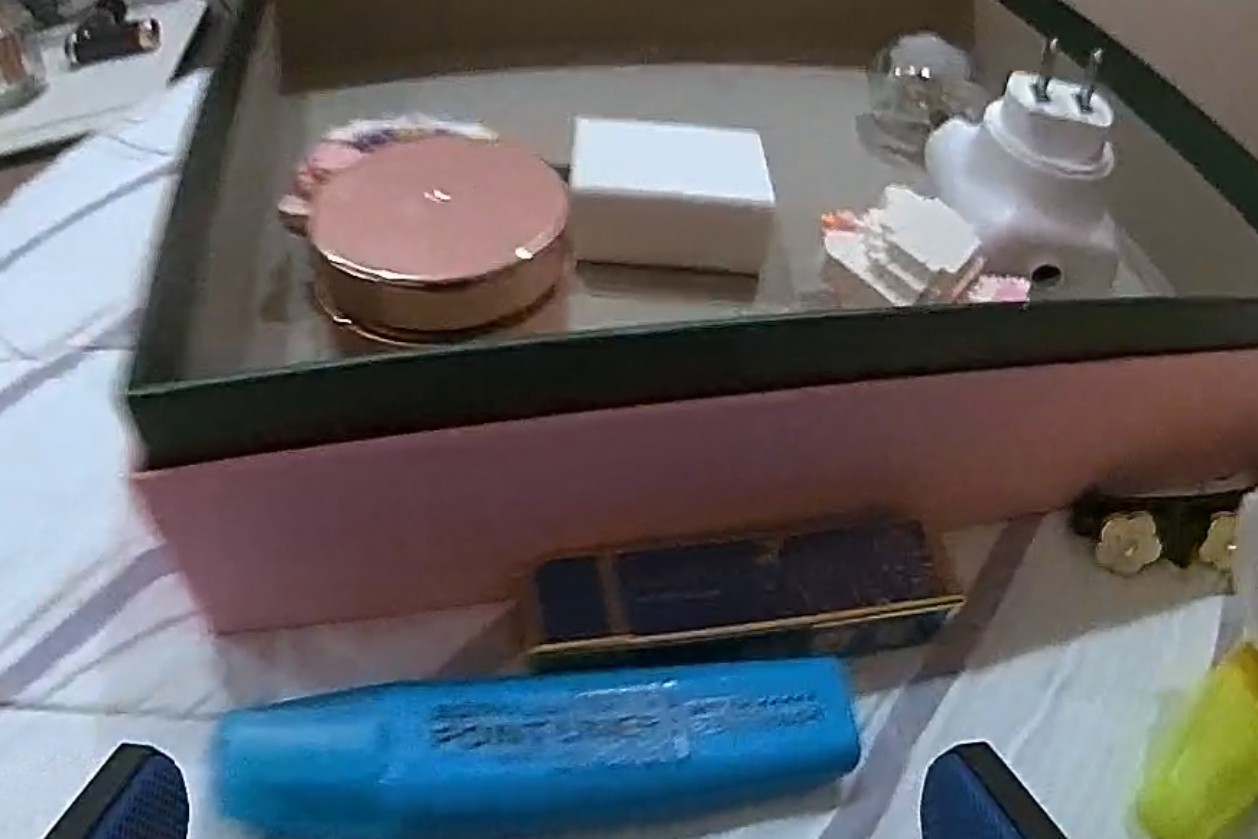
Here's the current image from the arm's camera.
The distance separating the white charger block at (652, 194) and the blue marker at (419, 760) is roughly 13.5 cm.
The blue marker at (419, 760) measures 2.3 cm across.
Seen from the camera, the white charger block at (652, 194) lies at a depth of 19.4 cm.
